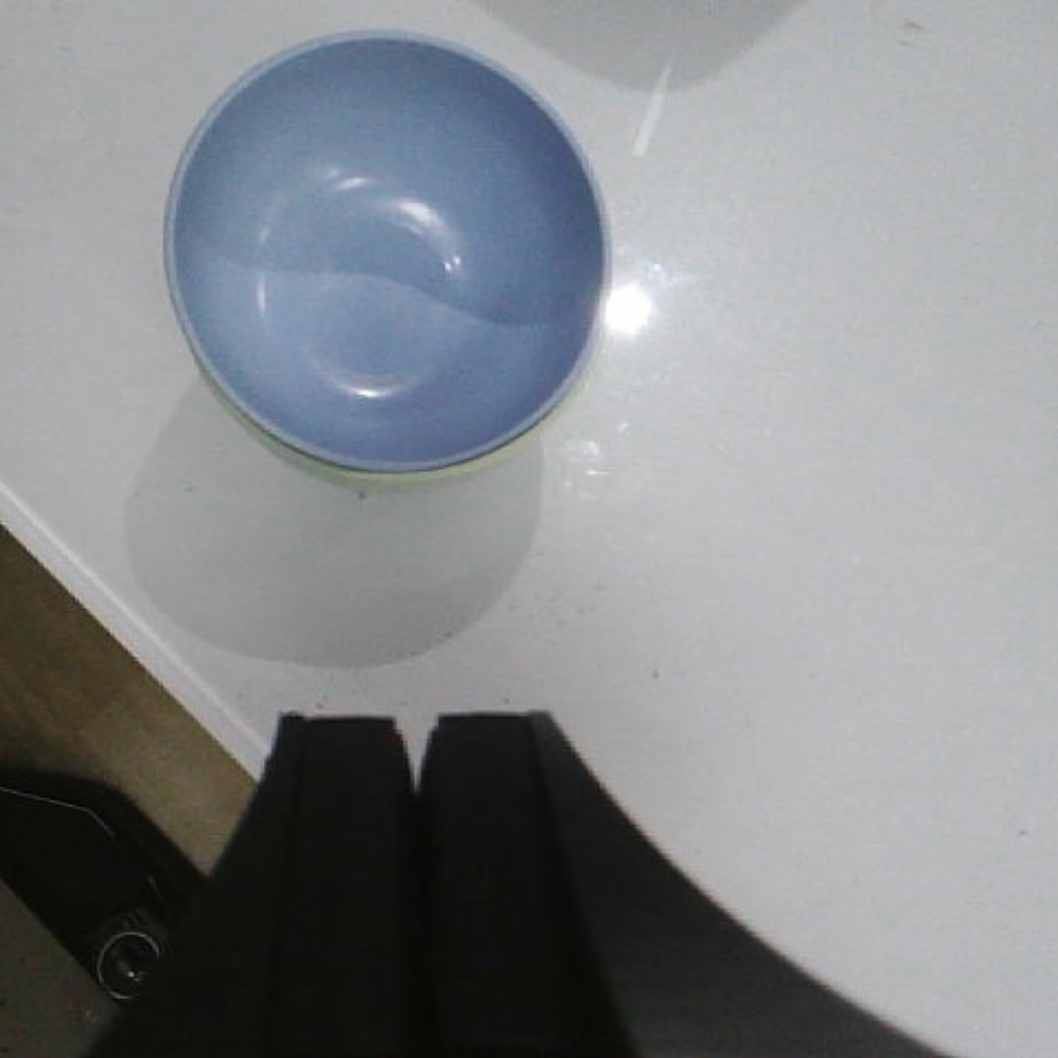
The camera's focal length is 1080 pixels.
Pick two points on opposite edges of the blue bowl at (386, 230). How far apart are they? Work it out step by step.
Actual size ≈ 13.5 cm
Edges: (166, 252), (605, 252)
Size in pixels = 605 - 166 = 439 px
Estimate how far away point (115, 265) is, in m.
0.41
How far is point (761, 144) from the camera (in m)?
0.44
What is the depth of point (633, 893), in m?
0.08
